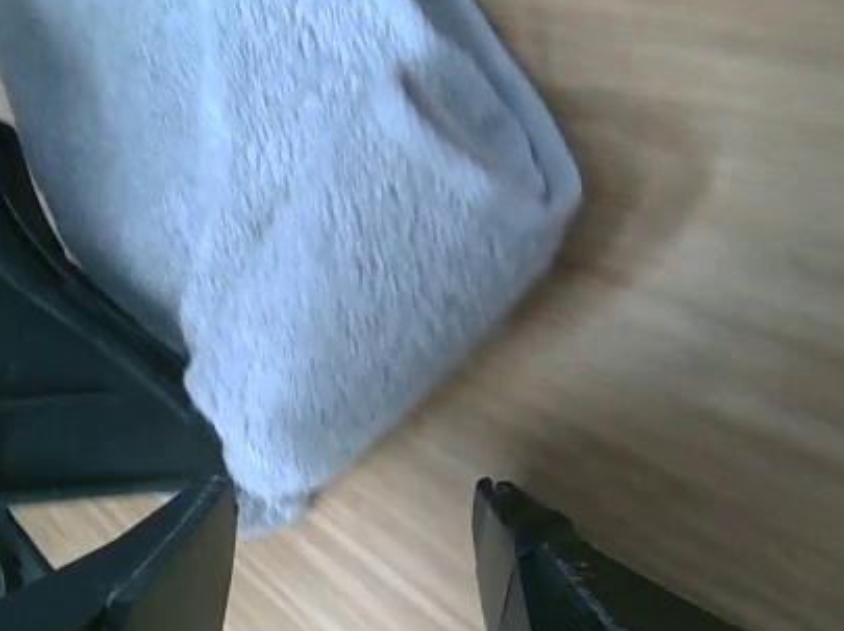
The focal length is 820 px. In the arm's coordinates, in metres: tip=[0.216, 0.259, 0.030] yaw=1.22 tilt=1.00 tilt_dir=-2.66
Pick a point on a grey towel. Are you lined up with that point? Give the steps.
Grey towel: pixel (292, 148)
Where the gripper would land if lowered straight down: (438, 478)
Offset right in the image ~ -0.020 m
Offset up in the image ~ 0.062 m
Image right, in the arm's axes = (cos(yaw), sin(yaw)) = (cos(1.22), sin(1.22)) = (0.344, 0.939)
Image up, in the arm's axes = (-sin(yaw), cos(yaw)) = (-0.939, 0.344)
Move = offset right * image right + offset up * image up = -0.020 * (0.344, 0.939) + 0.062 * (-0.939, 0.344) = (-0.065, 0.003) m
Target = tip + move = (0.216, 0.259) + (-0.065, 0.003) = (0.151, 0.262) m
Length of the move = sqrt((-0.065)**2 + 0.003**2) = 0.065 m
Lined up (within 0.02 m)? 0.065 >= 0.02, so no
